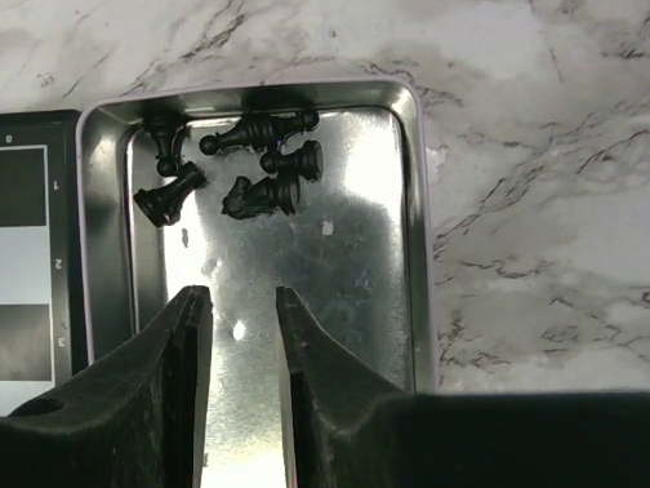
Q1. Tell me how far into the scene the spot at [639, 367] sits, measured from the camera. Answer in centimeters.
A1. 23.0cm

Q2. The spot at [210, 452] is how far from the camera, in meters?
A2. 0.230m

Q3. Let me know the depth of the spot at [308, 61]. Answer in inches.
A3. 8.9in

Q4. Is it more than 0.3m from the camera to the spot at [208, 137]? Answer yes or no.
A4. no

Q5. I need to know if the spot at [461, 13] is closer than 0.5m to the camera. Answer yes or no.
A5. yes

